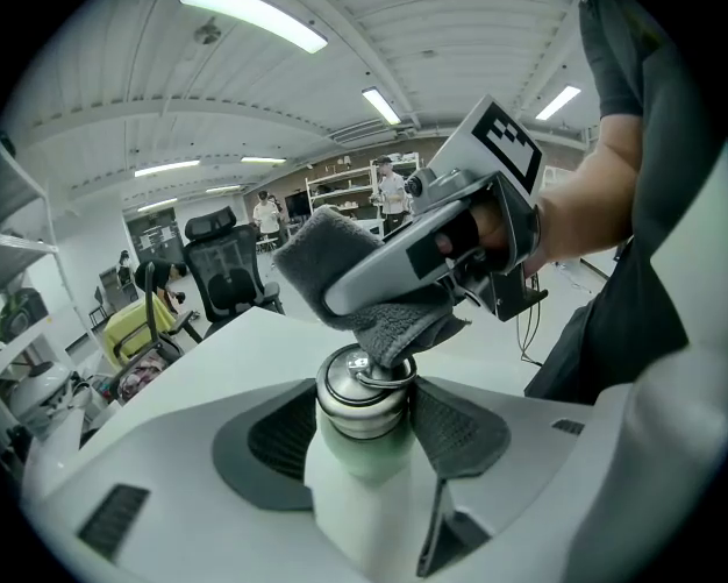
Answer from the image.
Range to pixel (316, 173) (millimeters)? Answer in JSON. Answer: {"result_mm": 4135}
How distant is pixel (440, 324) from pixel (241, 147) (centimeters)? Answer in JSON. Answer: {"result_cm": 515.0}
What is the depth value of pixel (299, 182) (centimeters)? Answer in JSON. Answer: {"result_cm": 432.0}
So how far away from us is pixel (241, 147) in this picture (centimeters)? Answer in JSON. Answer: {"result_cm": 283.8}
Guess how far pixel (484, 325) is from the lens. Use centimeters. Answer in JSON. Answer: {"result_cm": 143.9}
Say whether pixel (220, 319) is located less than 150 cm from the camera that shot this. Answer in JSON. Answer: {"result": true}
